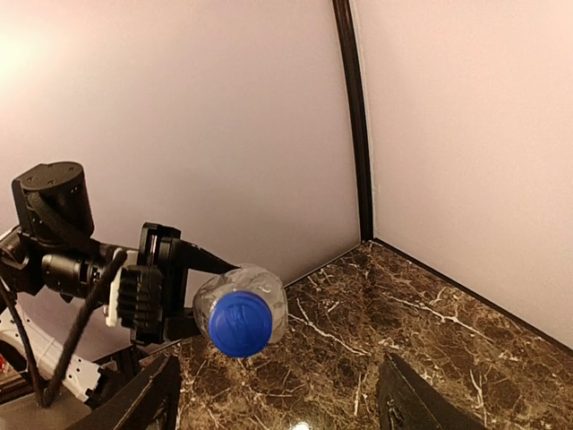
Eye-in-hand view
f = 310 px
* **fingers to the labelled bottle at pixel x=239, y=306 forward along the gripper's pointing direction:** 42 millimeters
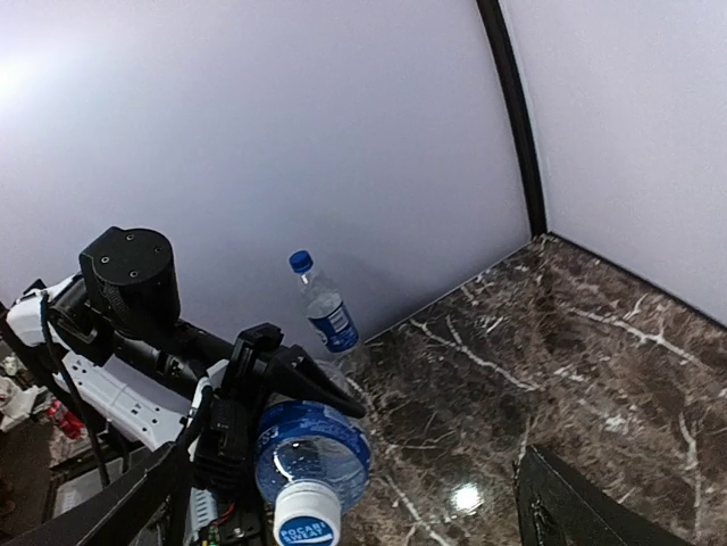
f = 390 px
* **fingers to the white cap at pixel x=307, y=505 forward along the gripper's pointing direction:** 30 millimeters
